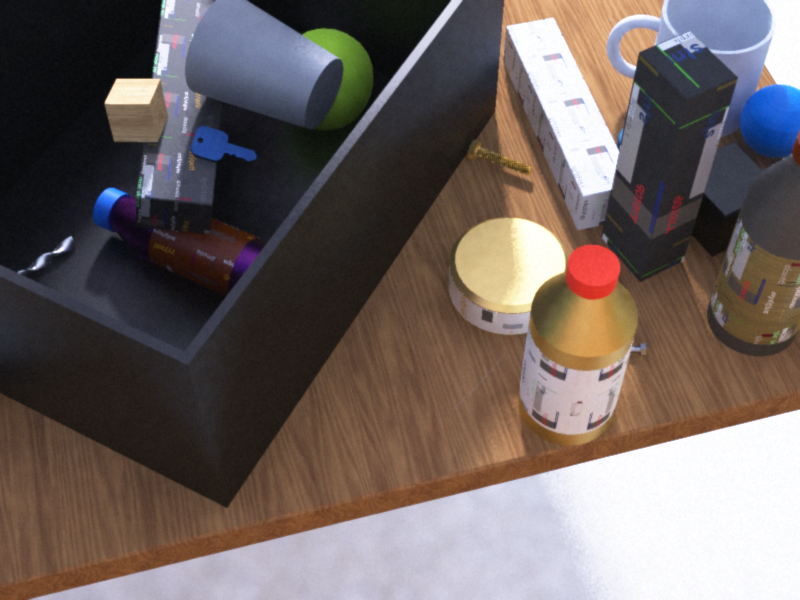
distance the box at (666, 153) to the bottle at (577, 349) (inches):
6.0
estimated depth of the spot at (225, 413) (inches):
28.2
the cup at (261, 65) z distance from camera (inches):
31.6
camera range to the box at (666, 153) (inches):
30.7
